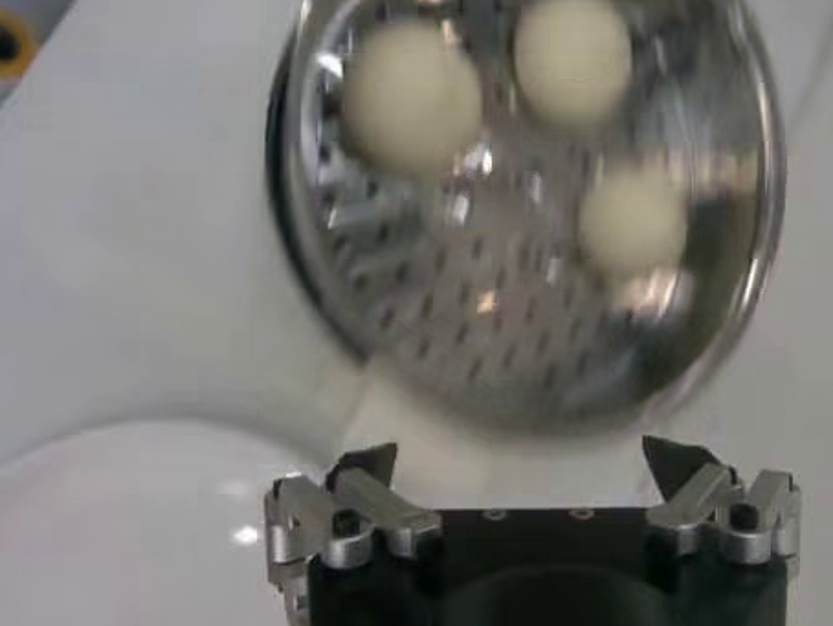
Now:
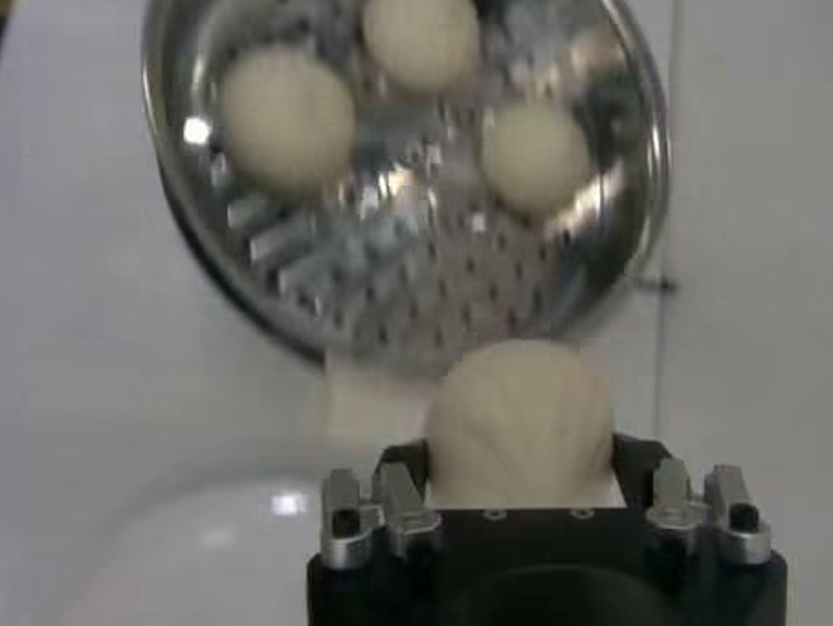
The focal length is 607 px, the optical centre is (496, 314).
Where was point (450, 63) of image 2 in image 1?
[584, 103]
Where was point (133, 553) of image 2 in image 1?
[86, 458]
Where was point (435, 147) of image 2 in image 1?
[540, 178]
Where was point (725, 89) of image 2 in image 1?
[817, 214]
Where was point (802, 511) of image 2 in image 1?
out of view
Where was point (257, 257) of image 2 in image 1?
[334, 225]
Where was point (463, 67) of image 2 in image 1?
[595, 111]
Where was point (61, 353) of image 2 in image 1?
[89, 231]
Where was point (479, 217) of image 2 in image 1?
[556, 263]
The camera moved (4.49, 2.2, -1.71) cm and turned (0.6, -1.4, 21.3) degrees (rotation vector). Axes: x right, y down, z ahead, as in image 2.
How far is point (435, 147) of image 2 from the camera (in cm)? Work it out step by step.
In image 1: (540, 178)
Lens distortion: small
Without the rotation = (540, 178) rotated by (-0.6, 1.4, -21.3) degrees = (503, 175)
Disparity in x = 503 - 435 = 68 px
Pixels from centre = 503 - 496 = 7 px
Depth = (focal length · move right - pixels from centre · move ahead) / disparity = (607 · 4.49 - 7 · (-1.71)) / 68 = (2725.43 - (-11.97)) / 68 = 2737.4 / 68 = 40.3 cm
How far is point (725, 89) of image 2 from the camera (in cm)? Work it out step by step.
In image 1: (817, 214)
Lens distortion: small
Without the rotation = (817, 214) rotated by (-0.6, 1.4, -21.3) degrees = (777, 106)
Disparity in x = 777 - 725 = 52 px
Pixels from centre = 777 - 496 = 281 px
Depth = (focal length · move right - pixels from centre · move ahead) / disparity = (607 · 4.49 - 281 · (-1.71)) / 52 = (2725.43 - (-480.51)) / 52 = 3205.94 / 52 = 61.7 cm
